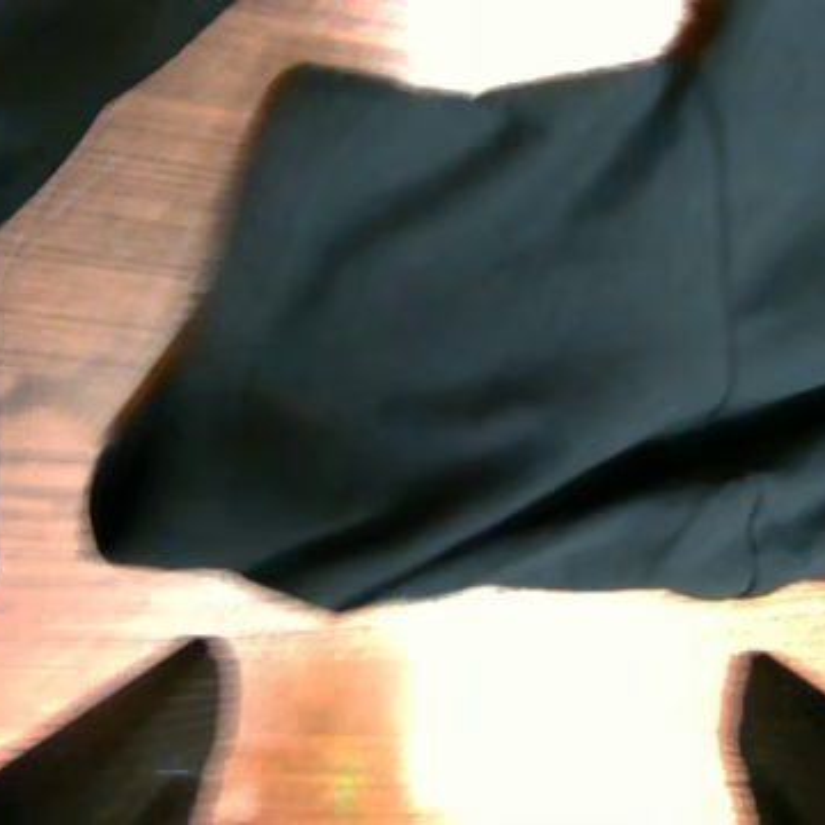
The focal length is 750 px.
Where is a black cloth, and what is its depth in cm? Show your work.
Location: (718, 324)
Edge pixels: (650, 64), (656, 586)
Size in the image = √((656 - 650)² + (586 - 64)²) = 522 px
Real size ≈ 13.4 cm
Depth = focal length × real size / size in the image = 750 × 13.4 / 522 = 19.3 cm
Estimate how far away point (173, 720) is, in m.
0.082
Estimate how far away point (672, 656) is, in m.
0.243
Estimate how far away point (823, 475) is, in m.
0.195
